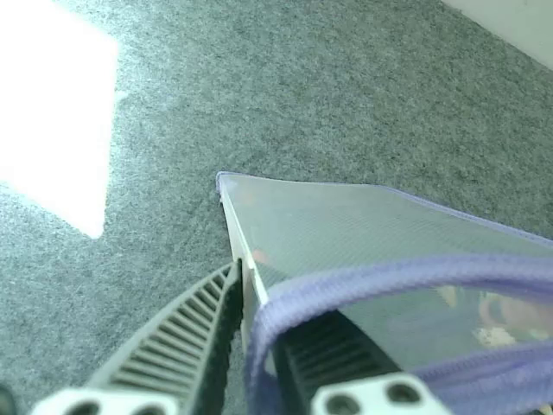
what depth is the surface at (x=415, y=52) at 15.5 inches
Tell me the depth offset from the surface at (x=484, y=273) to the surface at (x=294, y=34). 10.1 inches
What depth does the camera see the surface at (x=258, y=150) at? 12.2 inches
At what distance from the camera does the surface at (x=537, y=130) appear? 15.6 inches
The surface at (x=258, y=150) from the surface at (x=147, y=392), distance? 9.6 inches
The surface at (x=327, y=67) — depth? 14.1 inches
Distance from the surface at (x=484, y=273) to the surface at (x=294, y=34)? 12.4 inches
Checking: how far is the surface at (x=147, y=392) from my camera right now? 3.2 inches
